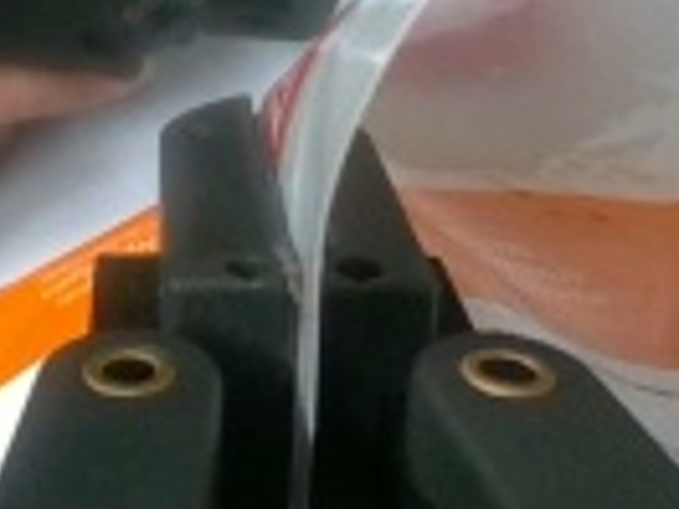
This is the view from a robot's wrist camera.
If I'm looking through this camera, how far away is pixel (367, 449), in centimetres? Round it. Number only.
9
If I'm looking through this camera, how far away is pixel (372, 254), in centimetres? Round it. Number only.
9
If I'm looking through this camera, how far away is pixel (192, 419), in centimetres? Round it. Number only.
7
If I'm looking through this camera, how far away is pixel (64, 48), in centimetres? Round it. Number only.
28
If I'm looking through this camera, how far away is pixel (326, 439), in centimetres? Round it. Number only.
9
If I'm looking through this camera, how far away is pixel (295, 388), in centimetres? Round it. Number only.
8
